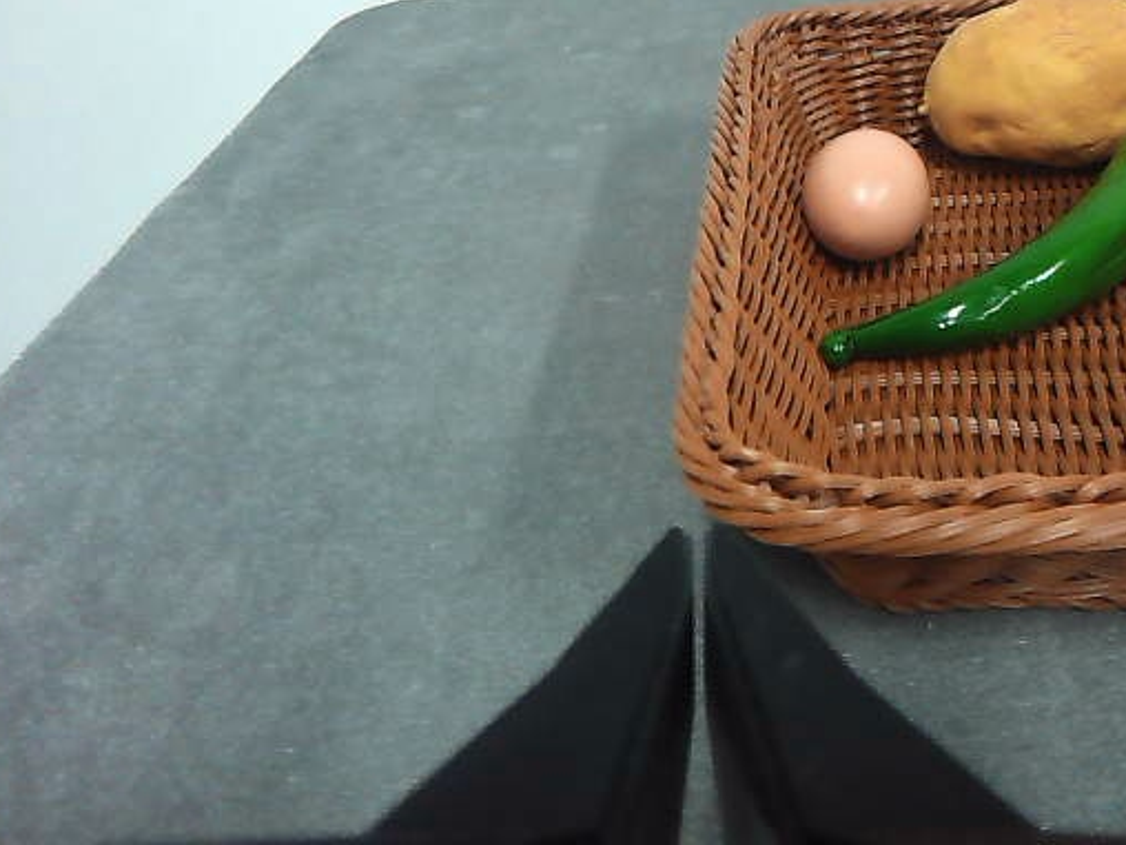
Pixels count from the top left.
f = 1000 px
Query: If the pale pink fruit located at (869,191) were nudged slightly leftward in the image, would it get farther sideways from the orange-yellow fruit located at (1058,72)?
Result: yes
Query: If the pale pink fruit located at (869,191) and the orange-yellow fruit located at (1058,72) were swept leftward together in the camera's view, which of the pale pink fruit located at (869,191) or the orange-yellow fruit located at (1058,72) would be at the back, liable to be bumped from behind?
Result: the orange-yellow fruit
Query: Should the camera pan left to bring the green pepper located at (1034,267) to the centre of the shot?
Result: no
Query: Rotate this image 180 degrees: would the green pepper located at (1034,267) then appear lower than the orange-yellow fruit located at (1058,72)?
Result: no
Query: Does a band rising from the image's bottom edge touch the orange-yellow fruit located at (1058,72) before it touches the green pepper located at (1034,267)?
Result: no
